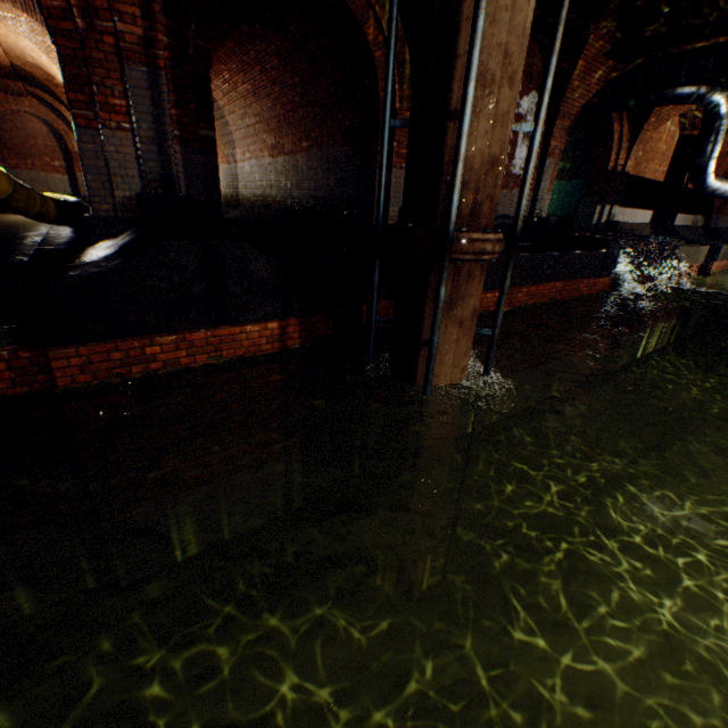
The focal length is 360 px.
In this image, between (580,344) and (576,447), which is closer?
(576,447)

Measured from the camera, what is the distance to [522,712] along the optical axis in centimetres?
488

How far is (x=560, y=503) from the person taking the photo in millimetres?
8070

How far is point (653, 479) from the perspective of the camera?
9.24 m

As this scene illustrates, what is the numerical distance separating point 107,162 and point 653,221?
66.7 feet

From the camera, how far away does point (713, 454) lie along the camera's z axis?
10.6 m

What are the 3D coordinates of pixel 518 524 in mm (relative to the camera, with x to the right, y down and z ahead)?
(3148, 3287, 7434)

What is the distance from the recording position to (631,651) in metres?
5.52

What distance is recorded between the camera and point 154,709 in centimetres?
436

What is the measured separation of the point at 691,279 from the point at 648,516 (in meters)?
12.2

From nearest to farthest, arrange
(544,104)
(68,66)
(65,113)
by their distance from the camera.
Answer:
(544,104)
(68,66)
(65,113)

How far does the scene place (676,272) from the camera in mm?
13758

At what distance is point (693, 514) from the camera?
328 inches

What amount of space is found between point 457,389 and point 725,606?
6777mm

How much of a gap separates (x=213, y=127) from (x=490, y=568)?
8.71 meters

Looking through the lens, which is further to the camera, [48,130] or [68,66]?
[48,130]

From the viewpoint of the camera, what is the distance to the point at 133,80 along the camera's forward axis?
4766mm

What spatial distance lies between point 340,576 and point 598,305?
33.5 feet

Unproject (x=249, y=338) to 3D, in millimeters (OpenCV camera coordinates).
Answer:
(-1510, -338, 4809)

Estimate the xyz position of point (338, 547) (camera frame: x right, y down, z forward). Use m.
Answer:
(-0.44, 3.19, 6.31)

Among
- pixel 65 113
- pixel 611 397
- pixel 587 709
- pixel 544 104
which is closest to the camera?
pixel 544 104

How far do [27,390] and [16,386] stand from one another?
101mm

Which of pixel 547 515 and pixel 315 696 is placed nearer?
pixel 315 696
